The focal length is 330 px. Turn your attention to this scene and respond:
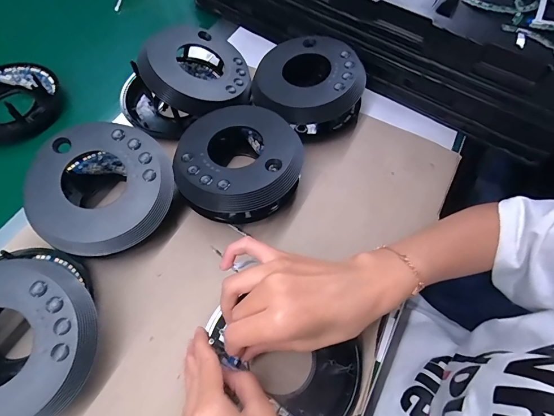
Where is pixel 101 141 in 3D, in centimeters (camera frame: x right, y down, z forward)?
(-16.3, -6.2, 30.6)

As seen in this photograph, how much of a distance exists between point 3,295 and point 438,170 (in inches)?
16.76

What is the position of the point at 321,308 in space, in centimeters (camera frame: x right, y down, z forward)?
(3.0, 6.8, 22.3)

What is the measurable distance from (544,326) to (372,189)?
19.4 centimetres

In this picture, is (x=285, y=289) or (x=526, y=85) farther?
(x=526, y=85)

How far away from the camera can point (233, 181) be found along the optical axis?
300 millimetres

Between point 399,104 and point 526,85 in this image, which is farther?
point 399,104

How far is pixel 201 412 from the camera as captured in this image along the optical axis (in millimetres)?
204

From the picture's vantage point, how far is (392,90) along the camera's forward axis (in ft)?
1.38

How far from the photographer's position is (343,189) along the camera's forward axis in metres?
0.38

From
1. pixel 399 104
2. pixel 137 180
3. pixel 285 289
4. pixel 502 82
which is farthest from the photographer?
pixel 399 104

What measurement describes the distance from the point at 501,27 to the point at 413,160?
0.591 ft

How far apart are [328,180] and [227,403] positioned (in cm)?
24.5

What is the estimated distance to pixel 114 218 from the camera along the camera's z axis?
0.29 meters

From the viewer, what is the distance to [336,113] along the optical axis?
1.171 ft

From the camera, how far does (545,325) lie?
0.28 metres

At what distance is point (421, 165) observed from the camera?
38.8 cm

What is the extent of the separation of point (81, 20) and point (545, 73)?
1.16m

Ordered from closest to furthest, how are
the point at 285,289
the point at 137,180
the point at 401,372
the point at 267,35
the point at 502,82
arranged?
the point at 285,289, the point at 137,180, the point at 502,82, the point at 401,372, the point at 267,35

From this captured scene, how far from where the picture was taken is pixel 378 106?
427mm

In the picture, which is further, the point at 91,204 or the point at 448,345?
the point at 448,345

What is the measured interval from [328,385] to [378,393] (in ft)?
0.45

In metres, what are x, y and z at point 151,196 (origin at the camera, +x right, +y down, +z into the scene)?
(-0.115, -0.011, 0.303)
